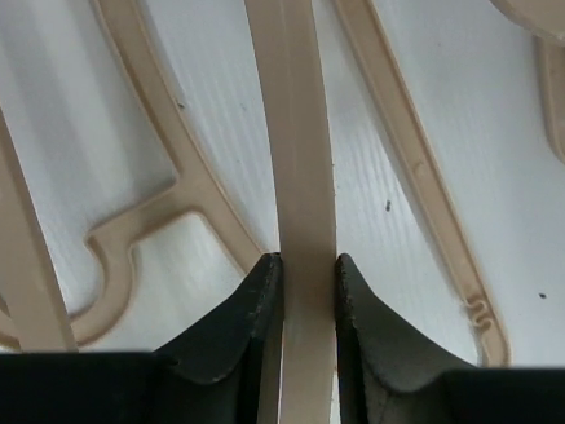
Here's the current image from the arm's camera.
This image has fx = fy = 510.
[request] what is distance of the spot at pixel (57, 191) to the camera
Answer in cm. Leave out the unit.
[reply] 23
[request] Next, the distance between the spot at pixel (44, 47) and the spot at pixel (455, 69). Answer in cm. Leave out the unit.
[reply] 19
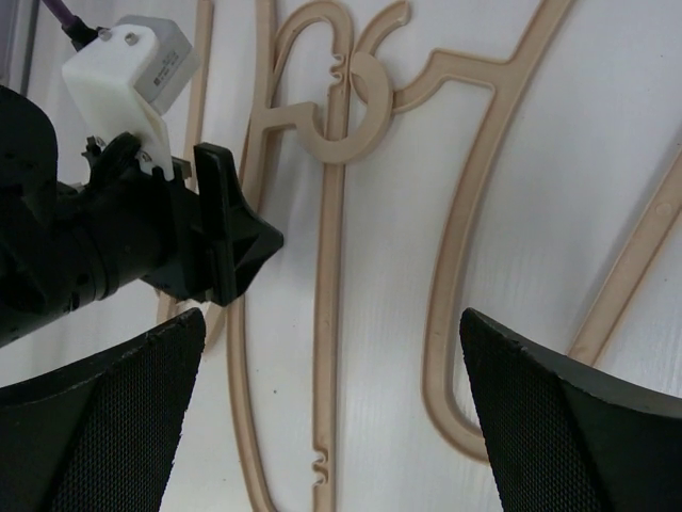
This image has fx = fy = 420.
[request] what is distance of the spot at pixel (294, 230) to the camera
Answer in cm. Leave out the unit.
[reply] 33
[request] Next, the distance between the spot at pixel (287, 388) and the spot at pixel (294, 230). Answer in cm. Leave out the unit.
[reply] 12
